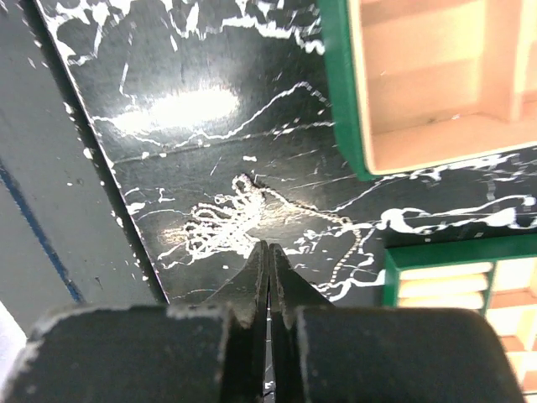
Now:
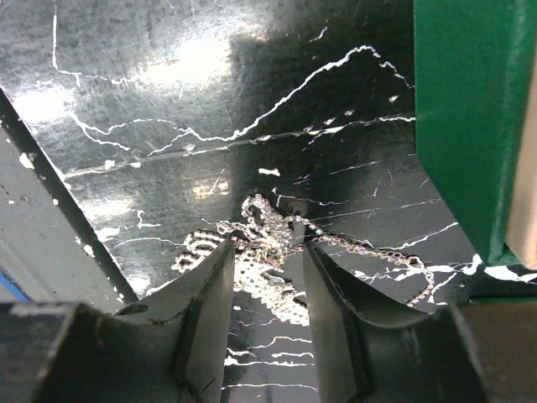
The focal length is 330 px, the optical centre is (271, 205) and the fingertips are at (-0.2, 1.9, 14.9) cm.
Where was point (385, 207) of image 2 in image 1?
[323, 181]
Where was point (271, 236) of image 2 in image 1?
[250, 204]
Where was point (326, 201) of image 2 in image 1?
[286, 177]
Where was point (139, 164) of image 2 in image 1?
[165, 154]
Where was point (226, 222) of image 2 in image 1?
[221, 195]
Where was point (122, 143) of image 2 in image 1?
[156, 141]
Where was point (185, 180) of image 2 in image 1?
[195, 165]
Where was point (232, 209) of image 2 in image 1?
[225, 185]
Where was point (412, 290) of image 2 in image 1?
[347, 244]
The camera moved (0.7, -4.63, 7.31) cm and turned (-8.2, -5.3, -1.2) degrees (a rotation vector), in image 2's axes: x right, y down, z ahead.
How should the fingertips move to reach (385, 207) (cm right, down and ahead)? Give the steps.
Same point in image 1: (323, 181)
Lens distortion: small
With the camera's turn undone = (323, 181) rotated by (8.2, 5.3, 1.2) degrees = (357, 133)
Disparity in y = 133 − 207 = -74 px
Pixels from centre = 133 − 205 = -72 px
Depth = (focal length × move down − pixels from centre × move ahead) / disparity = (330 × (-4.63) − (-72) × 7.31) / (-74) = (-1527.9 − (-526.32)) / (-74) = -1001.58 / (-74) = 13.5 cm
Right of the camera = (x − centre x) × depth / focal length = (385 − 271) × 13.5 / 330 = 4.7 cm
Down from the camera = (y − centre y) × depth / focal length = (207 − 205) × 13.5 / 330 = 0.1 cm
From the fingertips = (right, down, depth) − fingertips = (4.7, 0.1, 13.5) − (-0.2, 1.9, 14.9) = (4.9, -1.8, -1.4) cm
Would closing now pinch that exact spot? no
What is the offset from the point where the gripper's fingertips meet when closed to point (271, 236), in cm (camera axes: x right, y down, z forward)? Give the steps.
Same point in image 1: (250, 204)
Lens distortion: small
With the camera's turn undone = (250, 204) rotated by (8.2, 5.3, 1.2) degrees = (281, 156)
Disparity in y = 156 − 236 = -80 px
Pixels from centre = 156 − 205 = -49 px
Depth = (focal length × move down − pixels from centre × move ahead) / disparity = (330 × (-4.63) − (-49) × 7.31) / (-80) = (-1527.9 − (-358.19)) / (-80) = -1169.71 / (-80) = 14.6 cm
Right of the camera = (x − centre x) × depth / focal length = (271 − 271) × 14.6 / 330 = 0.0 cm
Down from the camera = (y − centre y) × depth / focal length = (236 − 205) × 14.6 / 330 = 1.4 cm
From the fingertips = (right, down, depth) − fingertips = (0.0, 1.4, 14.6) − (-0.2, 1.9, 14.9) = (0.2, -0.5, -0.3) cm
Would closing now pinch that exact spot? yes
